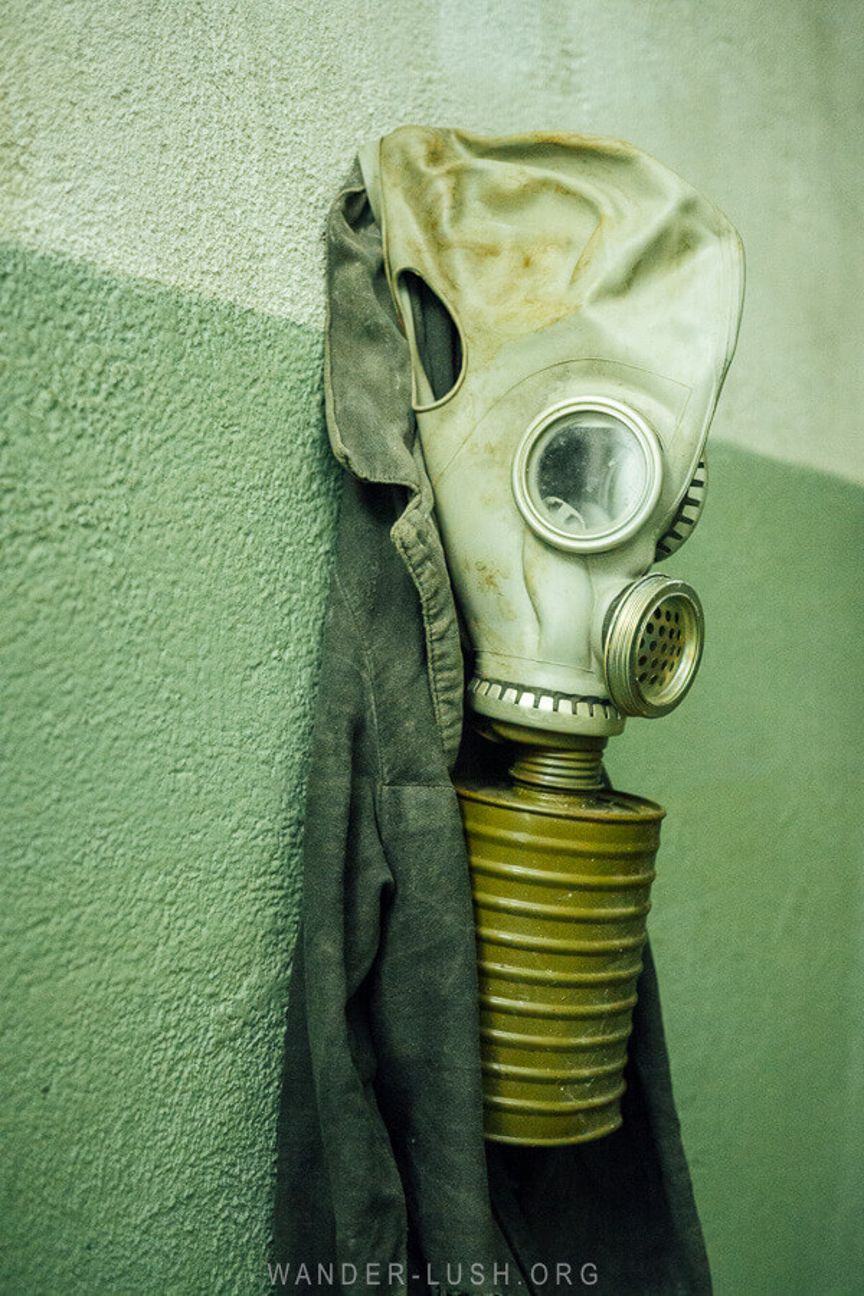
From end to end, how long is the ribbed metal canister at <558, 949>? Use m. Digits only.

0.185

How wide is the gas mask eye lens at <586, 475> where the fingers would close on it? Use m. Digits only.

0.072

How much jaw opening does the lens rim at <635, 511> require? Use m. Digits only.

0.074

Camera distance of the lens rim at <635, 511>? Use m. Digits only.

0.639

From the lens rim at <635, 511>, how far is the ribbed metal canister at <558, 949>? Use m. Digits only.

0.210

